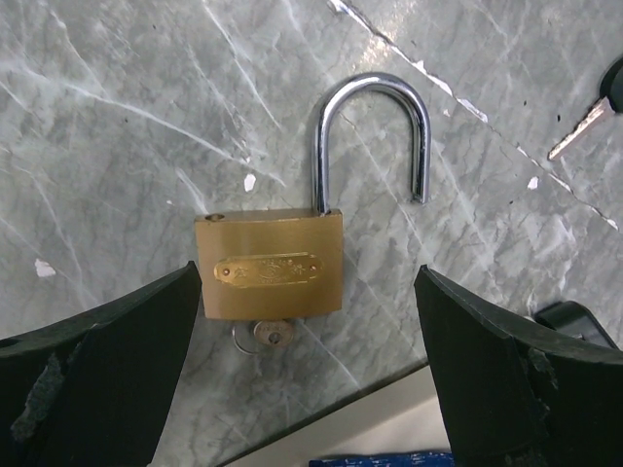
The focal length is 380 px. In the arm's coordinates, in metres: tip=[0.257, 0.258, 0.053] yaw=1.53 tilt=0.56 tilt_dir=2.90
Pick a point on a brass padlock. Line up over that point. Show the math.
Brass padlock: pixel (269, 263)
Where the gripper would land: (299, 252)
Gap right in the picture ≈ -0.014 m
Gap up in the picture ≈ -0.005 m
Picture right, in the arm's axes = (cos(yaw), sin(yaw)) = (cos(1.53), sin(1.53)) = (0.041, 0.999)
Picture up, in the arm's axes = (-sin(yaw), cos(yaw)) = (-0.999, 0.041)
Move = gap right · picture right + gap up · picture up = -0.014 · (0.041, 0.999) + (-0.005) · (-0.999, 0.041) = (0.004, -0.014) m
New position = tip + move = (0.257, 0.258) + (0.004, -0.014) = (0.261, 0.244) m
Distance to move = √(0.004² + (-0.014)²) = 0.015 m
Lined up to begin with (within 0.02 m)? 0.015 < 0.02, so yes
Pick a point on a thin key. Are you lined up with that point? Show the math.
Thin key: pixel (608, 106)
Where the gripper would land: (299, 252)
Gap right in the picture ≈ 0.152 m
Gap up in the picture ≈ 0.064 m
Picture right, in the arm's axes = (cos(yaw), sin(yaw)) = (cos(1.53), sin(1.53)) = (0.041, 0.999)
Picture up, in the arm's axes = (-sin(yaw), cos(yaw)) = (-0.999, 0.041)
Move = gap right · picture right + gap up · picture up = 0.152 · (0.041, 0.999) + 0.064 · (-0.999, 0.041) = (-0.058, 0.154) m
New position = tip + move = (0.257, 0.258) + (-0.058, 0.154) = (0.199, 0.412) m
Distance to move = √((-0.058)² + 0.154²) = 0.165 m
Lined up (within 0.02 m)? 0.165 ≥ 0.02, so no
